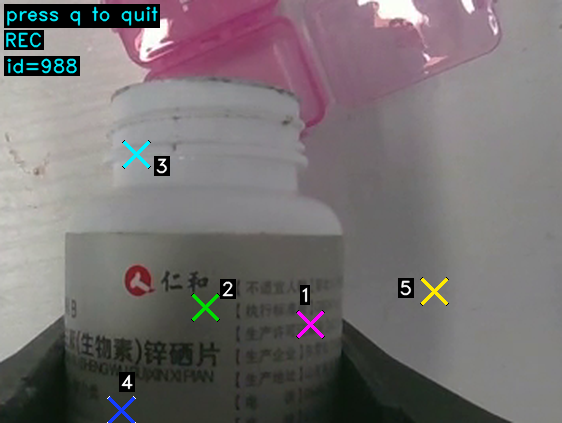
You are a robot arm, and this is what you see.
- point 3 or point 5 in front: Point 3
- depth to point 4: 0.090 meters
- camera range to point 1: 0.099 meters
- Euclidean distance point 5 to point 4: 0.112 meters
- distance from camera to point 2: 0.089 meters
